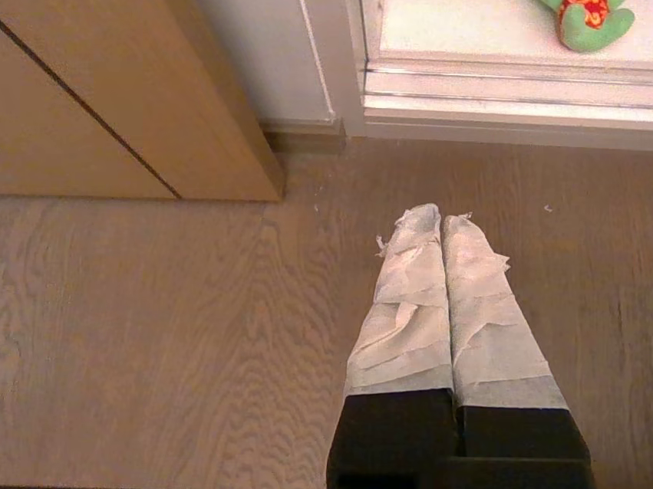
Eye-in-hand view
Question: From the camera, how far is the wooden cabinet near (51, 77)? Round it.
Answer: approx. 52cm

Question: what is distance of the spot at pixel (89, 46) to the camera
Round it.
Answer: approx. 47cm

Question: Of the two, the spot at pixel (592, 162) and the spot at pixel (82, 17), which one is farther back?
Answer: the spot at pixel (592, 162)

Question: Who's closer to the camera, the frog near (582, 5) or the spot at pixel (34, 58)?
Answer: the spot at pixel (34, 58)

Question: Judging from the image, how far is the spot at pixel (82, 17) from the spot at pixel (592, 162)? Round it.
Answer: approx. 67cm

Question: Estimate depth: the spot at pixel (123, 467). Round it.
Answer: approx. 68cm

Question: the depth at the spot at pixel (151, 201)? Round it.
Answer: approx. 81cm

